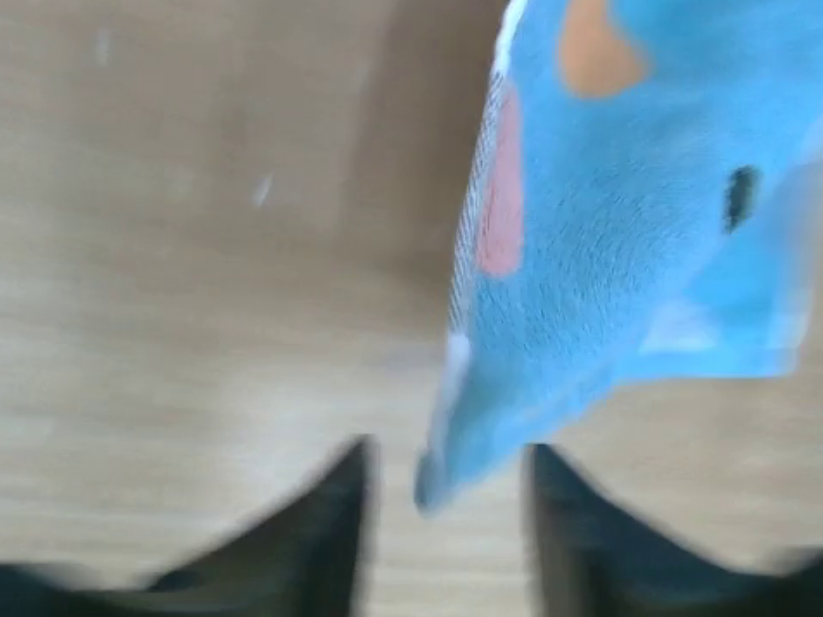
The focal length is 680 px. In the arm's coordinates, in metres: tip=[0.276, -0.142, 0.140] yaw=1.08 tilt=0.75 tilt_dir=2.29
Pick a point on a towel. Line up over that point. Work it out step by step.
Towel: pixel (669, 108)
Spot straight below the gripper: (361, 367)
Error right in the image: about 0.126 m
Error up in the image: about 0.101 m
Image right, in the arm's axes = (cos(yaw), sin(yaw)) = (cos(1.08), sin(1.08)) = (0.471, 0.882)
Image up, in the arm's axes = (-sin(yaw), cos(yaw)) = (-0.882, 0.471)
Move = error right * image right + error up * image up = 0.126 * (0.471, 0.882) + 0.101 * (-0.882, 0.471) = (-0.030, 0.159) m
New position = tip + move = (0.276, -0.142) + (-0.030, 0.159) = (0.246, 0.017) m
Length of the move = sqrt((-0.030)^2 + 0.159^2) = 0.162 m
Lined up to begin with (within 0.02 m)? 0.162 >= 0.02, so no
